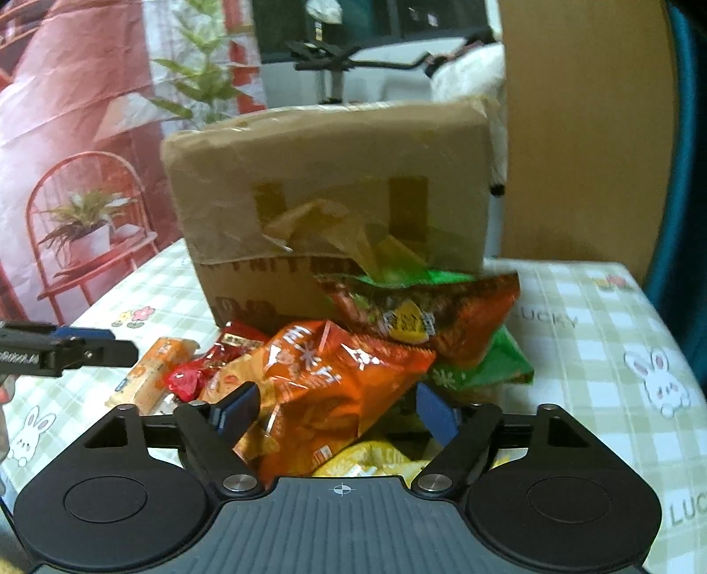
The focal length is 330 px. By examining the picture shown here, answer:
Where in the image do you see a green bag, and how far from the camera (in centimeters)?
[500, 367], 19.3 centimeters

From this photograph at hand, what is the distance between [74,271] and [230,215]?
2.829 ft

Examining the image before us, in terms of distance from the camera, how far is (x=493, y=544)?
0.037 metres

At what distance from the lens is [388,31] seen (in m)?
1.198

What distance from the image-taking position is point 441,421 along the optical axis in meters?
0.099

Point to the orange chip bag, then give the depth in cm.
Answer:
(327, 389), 15.0 cm

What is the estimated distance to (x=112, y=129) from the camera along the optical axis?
69.5 centimetres

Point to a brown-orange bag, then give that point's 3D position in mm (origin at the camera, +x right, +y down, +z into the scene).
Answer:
(424, 309), at (39, 12, 179)

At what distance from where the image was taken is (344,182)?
0.234 m

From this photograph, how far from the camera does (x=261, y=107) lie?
1019 millimetres

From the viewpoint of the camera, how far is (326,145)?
0.220 metres

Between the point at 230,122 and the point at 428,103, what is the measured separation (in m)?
0.150

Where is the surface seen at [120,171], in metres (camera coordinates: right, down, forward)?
(-0.688, -0.359, 0.764)

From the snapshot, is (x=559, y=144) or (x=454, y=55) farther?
(x=454, y=55)

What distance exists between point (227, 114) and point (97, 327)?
0.837 metres

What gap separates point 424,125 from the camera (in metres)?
0.195

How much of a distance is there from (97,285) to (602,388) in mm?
1189

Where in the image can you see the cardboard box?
[332, 208]

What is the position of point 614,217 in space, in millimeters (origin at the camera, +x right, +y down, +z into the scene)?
(441, -126, 421)

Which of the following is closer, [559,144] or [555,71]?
[555,71]

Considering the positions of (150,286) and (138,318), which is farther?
(150,286)
